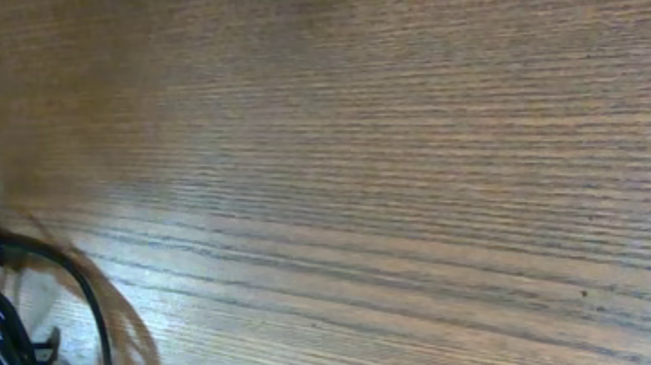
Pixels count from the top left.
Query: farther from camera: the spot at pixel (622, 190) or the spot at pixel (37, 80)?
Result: The spot at pixel (37, 80).
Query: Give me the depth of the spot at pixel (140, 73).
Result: About 0.209 m.
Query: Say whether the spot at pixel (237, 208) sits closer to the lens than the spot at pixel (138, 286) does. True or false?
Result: True.
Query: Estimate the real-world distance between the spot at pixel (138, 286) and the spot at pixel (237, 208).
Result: About 0.072 m.
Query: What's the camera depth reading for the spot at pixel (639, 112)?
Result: About 0.145 m.
